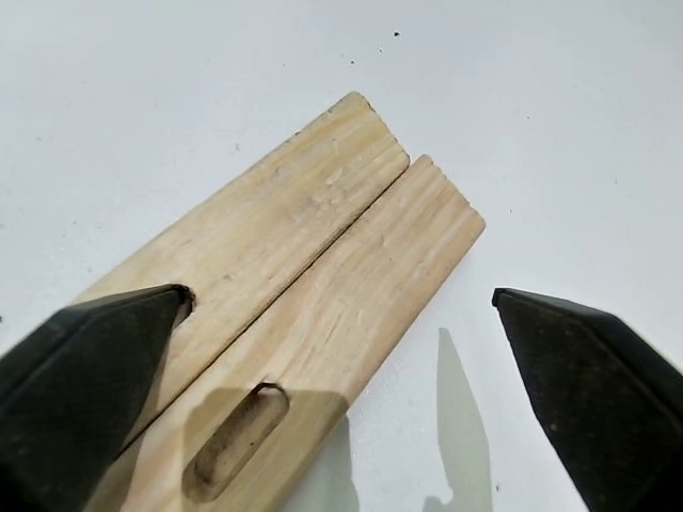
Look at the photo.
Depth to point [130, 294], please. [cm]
Looks like 7.7 centimeters.
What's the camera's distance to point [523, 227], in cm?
The depth is 16.2 centimeters.
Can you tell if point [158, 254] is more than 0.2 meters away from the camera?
No
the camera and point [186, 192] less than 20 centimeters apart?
Yes
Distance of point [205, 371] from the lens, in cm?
Maybe 8.9 centimeters.
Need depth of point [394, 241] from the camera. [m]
Its depth is about 0.114 meters.
